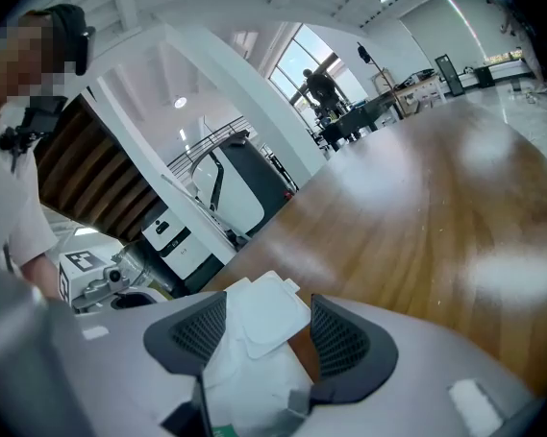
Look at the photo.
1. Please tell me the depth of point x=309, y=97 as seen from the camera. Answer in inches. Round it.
Its depth is about 210 in.
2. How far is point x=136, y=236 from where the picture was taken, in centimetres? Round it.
Around 202 cm.
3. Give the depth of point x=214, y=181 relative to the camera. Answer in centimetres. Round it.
About 121 cm.
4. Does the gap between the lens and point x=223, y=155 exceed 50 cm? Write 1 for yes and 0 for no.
1
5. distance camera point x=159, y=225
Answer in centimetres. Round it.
The depth is 135 cm.
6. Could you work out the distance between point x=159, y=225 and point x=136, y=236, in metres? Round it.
I'd say 1.45 m.
